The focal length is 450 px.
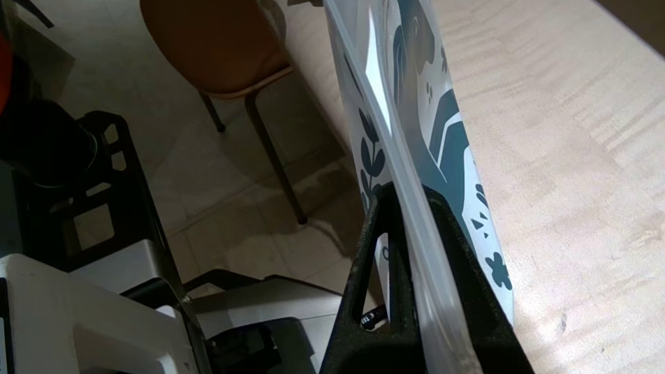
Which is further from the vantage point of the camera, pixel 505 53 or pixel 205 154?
pixel 205 154

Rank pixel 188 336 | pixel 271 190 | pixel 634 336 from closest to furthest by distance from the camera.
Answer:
pixel 634 336 < pixel 188 336 < pixel 271 190

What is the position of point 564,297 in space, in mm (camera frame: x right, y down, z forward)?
(128, 61, 237)

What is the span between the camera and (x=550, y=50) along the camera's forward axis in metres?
0.316

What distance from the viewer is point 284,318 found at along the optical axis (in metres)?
0.785

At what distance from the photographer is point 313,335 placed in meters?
0.759

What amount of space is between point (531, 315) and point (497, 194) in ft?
0.251

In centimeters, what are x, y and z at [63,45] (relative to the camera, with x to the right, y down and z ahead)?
(-97.9, -51.6, 175.6)

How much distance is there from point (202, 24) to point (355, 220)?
1.768ft

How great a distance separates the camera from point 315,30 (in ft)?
1.288

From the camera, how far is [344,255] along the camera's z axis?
1.073 metres

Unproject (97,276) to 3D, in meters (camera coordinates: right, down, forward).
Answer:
(-0.259, 0.100, 0.514)

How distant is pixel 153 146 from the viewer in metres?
1.400

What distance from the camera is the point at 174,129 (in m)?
1.407

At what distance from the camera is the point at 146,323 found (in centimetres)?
41.0

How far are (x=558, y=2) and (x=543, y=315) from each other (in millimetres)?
240

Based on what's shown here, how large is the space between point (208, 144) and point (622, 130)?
1.197 meters

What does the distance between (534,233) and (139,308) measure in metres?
0.339

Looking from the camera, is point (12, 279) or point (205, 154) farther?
point (205, 154)

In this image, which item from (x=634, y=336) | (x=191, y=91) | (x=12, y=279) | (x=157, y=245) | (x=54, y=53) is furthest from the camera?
(x=54, y=53)

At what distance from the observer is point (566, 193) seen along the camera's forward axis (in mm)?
265

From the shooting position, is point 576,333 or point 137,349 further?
point 137,349

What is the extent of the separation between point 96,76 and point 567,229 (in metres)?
1.713
